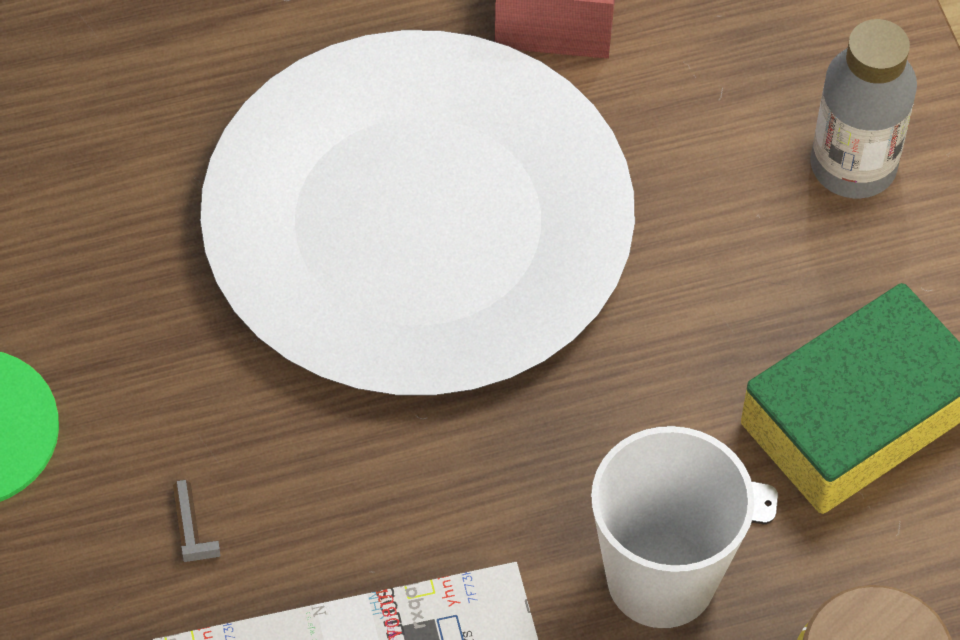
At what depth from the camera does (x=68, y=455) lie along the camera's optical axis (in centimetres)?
148.2

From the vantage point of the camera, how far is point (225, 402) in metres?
1.499

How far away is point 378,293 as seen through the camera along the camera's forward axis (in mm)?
1527

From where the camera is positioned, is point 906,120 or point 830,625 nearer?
point 830,625

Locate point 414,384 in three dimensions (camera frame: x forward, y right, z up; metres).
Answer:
(1.487, -0.032, -0.032)

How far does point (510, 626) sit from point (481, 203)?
9.79 inches

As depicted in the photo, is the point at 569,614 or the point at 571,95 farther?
the point at 571,95

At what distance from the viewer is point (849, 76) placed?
1497mm

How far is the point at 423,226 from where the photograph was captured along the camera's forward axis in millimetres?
1548

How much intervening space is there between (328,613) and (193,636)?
64 mm

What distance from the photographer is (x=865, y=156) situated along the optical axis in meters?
1.531

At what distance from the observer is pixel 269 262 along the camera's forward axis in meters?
1.529

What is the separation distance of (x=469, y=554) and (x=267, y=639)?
112mm

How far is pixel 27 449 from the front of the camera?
1.479m

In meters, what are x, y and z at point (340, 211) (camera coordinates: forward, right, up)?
(1.552, -0.072, 0.056)

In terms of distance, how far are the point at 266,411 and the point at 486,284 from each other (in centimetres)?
13.1

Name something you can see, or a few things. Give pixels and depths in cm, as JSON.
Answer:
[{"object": "cup", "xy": [669, 521], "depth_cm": 145.2}, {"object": "plate", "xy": [417, 212], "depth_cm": 155.3}]

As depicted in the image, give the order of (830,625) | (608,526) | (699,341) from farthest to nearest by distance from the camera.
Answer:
(699,341) > (608,526) > (830,625)
